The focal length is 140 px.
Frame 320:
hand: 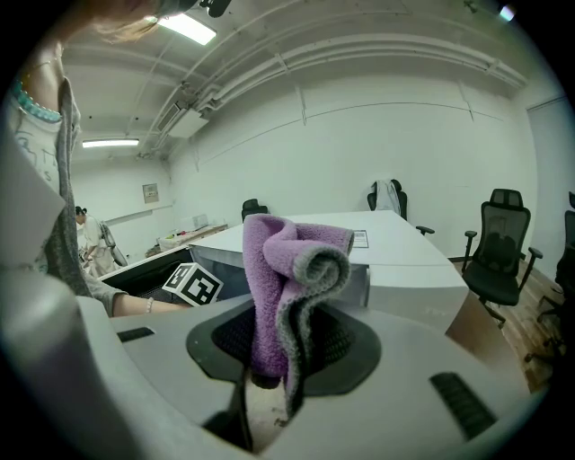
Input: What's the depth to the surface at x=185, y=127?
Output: 1.96 metres
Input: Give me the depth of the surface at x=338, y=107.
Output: 1.37 metres
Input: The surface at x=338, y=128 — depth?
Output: 1.45 metres
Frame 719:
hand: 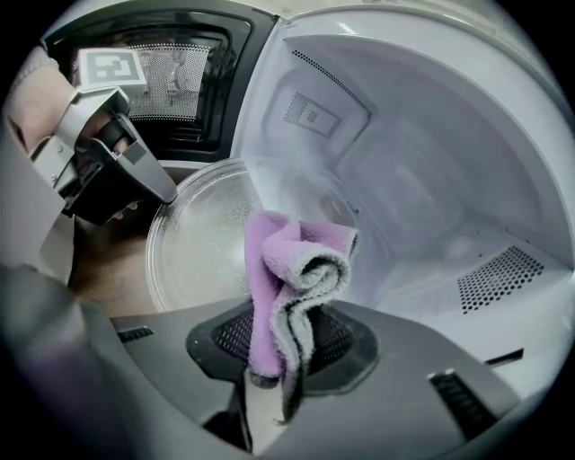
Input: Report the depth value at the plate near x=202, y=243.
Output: 0.15 metres
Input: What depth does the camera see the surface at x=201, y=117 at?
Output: 0.15 metres
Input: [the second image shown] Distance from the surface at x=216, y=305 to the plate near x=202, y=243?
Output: 0.10 metres
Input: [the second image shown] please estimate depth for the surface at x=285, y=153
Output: 0.25 metres
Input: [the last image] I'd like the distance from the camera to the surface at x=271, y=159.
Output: 0.23 metres
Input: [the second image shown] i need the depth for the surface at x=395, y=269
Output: 0.19 metres
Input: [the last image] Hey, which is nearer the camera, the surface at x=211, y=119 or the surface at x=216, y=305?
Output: the surface at x=216, y=305
